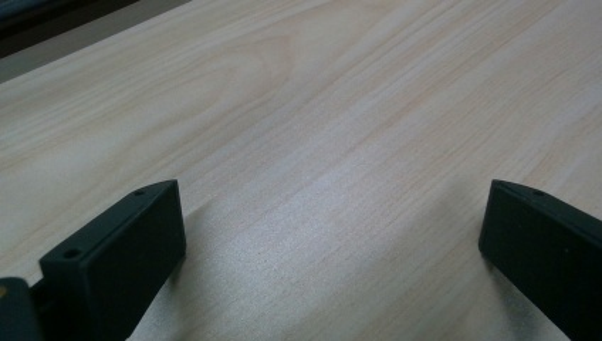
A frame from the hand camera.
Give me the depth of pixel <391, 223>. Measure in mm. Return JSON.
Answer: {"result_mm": 88}
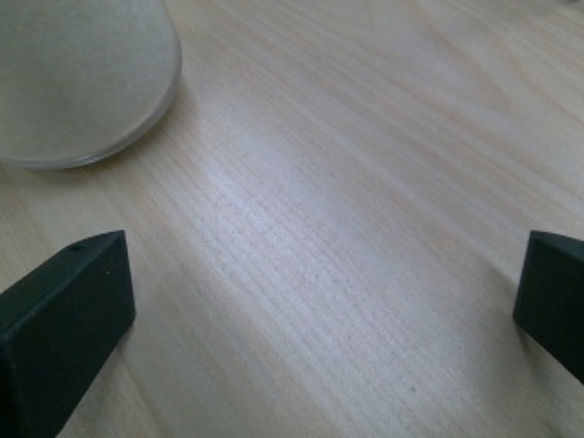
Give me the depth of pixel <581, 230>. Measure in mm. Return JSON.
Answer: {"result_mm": 141}
